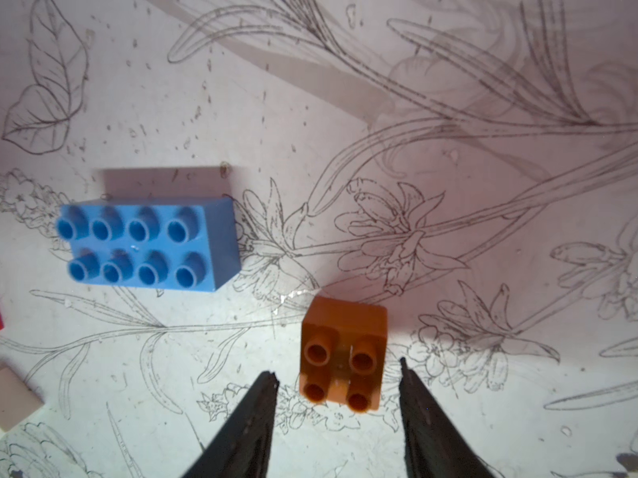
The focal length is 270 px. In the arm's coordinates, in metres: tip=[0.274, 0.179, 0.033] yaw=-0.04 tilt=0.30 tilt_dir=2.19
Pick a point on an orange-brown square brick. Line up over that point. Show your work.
Orange-brown square brick: pixel (343, 356)
Spot straight below the gripper: (340, 376)
Error right in the image ≈ 0.001 m
Error up in the image ≈ 0.008 m
Image right, in the arm's axes = (cos(yaw), sin(yaw)) = (cos(-0.04), sin(-0.04)) = (0.999, -0.040)
Image up, in the arm's axes = (-sin(yaw), cos(yaw)) = (0.040, 0.999)
Move = error right · image right + error up · image up = 0.001 · (0.999, -0.040) + 0.008 · (0.040, 0.999) = (0.001, 0.008) m
New position = tip + move = (0.274, 0.179) + (0.001, 0.008) = (0.275, 0.187) m
Length of the move = √(0.001² + 0.008²) = 0.008 m
Lined up before moving (within 0.02 m)? 0.008 < 0.02, so yes
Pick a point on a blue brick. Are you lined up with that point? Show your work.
Blue brick: pixel (146, 244)
Spot straight below the gripper: (340, 376)
Error right in the image ≈ -0.075 m
Error up in the image ≈ 0.044 m
Image right, in the arm's axes = (cos(yaw), sin(yaw)) = (cos(-0.04), sin(-0.04)) = (0.999, -0.040)
Image up, in the arm's axes = (-sin(yaw), cos(yaw)) = (0.040, 0.999)
Move = error right · image right + error up · image up = -0.075 · (0.999, -0.040) + 0.044 · (0.040, 0.999) = (-0.073, 0.047) m
New position = tip + move = (0.274, 0.179) + (-0.073, 0.047) = (0.201, 0.226) m
Length of the move = √((-0.073)² + 0.047²) = 0.087 m
Lined up (within 0.02 m)? 0.087 ≥ 0.02, so no
